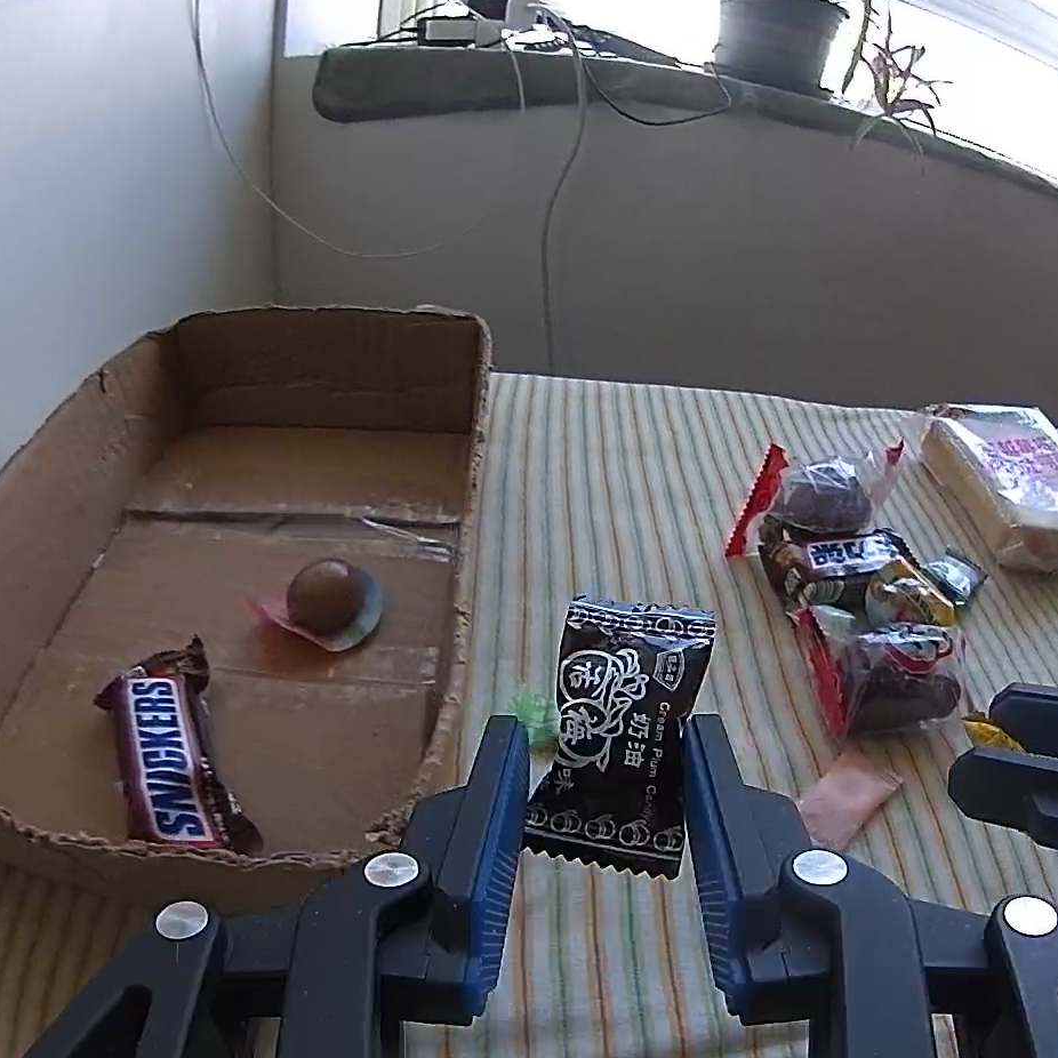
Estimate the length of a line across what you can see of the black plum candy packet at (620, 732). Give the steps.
Actual span ≈ 4.9 cm
Opposite edges: (599, 866), (641, 604)
Apparent span = √((641 - 599)² + (866 - 604)²) = 265 px
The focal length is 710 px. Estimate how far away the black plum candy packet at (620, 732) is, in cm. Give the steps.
Depth = focal length · actual span / apparent span = 710 · 4.9 / 265 = 13.1 cm
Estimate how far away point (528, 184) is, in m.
0.62
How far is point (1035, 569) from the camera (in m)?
0.31
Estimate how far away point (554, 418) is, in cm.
36.4
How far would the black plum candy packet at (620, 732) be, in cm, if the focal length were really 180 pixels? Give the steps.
Depth = focal length · actual span / apparent span = 180 · 4.9 / 265 = 3.3 cm
